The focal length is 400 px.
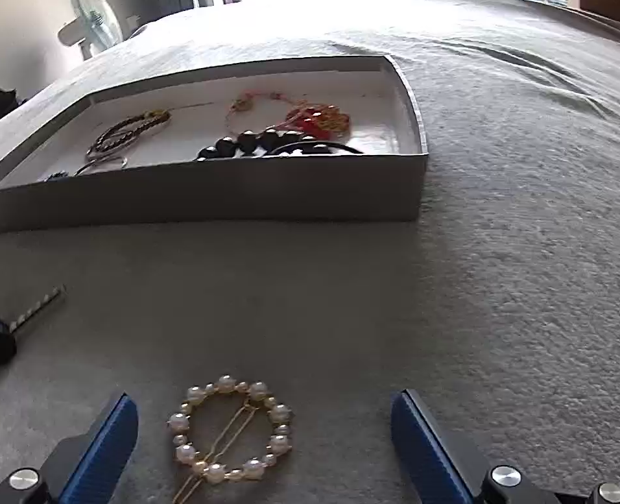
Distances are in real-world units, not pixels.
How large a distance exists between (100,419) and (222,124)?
258mm

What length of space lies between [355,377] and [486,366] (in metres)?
0.047

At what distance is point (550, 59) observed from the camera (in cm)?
44.2

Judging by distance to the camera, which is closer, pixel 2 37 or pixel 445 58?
pixel 445 58

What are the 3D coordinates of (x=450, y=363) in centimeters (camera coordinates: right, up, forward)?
(4.9, -3.7, 12.8)

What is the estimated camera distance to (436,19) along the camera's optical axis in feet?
1.977

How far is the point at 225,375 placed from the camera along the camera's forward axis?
0.128 meters

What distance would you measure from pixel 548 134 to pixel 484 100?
68 millimetres

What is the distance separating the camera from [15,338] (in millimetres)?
146

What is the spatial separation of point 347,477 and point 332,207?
0.397ft

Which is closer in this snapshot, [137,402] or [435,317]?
[137,402]

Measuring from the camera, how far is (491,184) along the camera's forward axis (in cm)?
20.7

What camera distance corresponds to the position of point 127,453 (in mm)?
95

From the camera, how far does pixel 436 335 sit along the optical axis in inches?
5.43

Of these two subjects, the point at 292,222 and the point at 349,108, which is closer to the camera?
the point at 292,222

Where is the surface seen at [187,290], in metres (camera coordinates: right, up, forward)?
(-0.052, -0.016, 0.164)

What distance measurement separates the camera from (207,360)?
13.7 cm
